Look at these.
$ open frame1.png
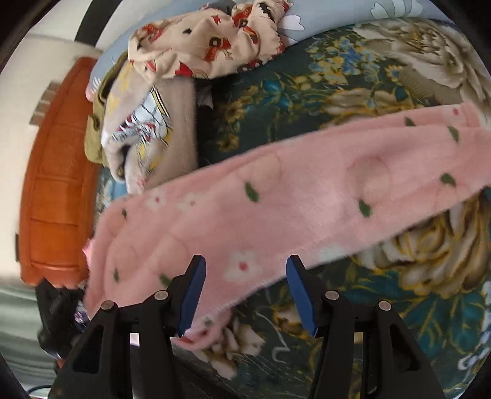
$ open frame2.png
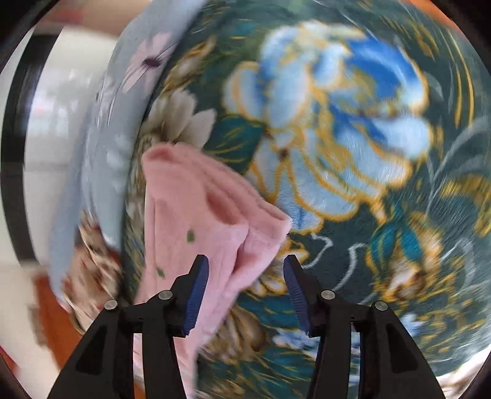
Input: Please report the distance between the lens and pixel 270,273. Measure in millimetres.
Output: 146 millimetres or so.
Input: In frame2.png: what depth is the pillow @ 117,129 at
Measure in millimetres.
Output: It's about 255 millimetres away.
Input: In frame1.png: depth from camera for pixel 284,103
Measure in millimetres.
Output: That's 204 millimetres.
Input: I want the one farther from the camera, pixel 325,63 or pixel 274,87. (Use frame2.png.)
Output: Pixel 274,87 is the farther one.
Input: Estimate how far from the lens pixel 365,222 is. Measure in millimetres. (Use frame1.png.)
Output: About 132 millimetres.
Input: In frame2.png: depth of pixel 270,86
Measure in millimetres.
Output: Somewhere near 132 millimetres.
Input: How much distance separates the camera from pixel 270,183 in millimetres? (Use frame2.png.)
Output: Maybe 141 millimetres.
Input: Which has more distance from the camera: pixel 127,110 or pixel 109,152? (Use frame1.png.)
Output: I'd go with pixel 109,152.
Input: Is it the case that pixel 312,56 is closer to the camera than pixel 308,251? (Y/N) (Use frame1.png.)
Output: N
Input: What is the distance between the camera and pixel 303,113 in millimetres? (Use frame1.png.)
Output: Roughly 187 millimetres from the viewpoint.
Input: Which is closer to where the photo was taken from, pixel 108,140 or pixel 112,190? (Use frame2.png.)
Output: Pixel 108,140 is closer to the camera.
